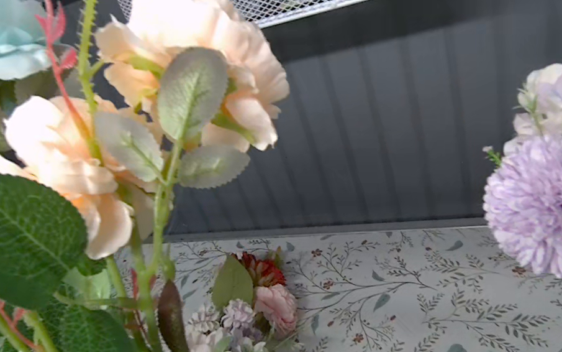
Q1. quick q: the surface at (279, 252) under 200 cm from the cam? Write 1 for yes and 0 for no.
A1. 1

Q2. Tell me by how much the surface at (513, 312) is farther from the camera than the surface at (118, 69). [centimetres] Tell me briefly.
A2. That's about 28.4 cm.

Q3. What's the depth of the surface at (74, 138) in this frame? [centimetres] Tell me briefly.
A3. Maybe 16.4 cm.

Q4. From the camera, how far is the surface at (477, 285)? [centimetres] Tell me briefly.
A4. I'd estimate 51.2 cm.

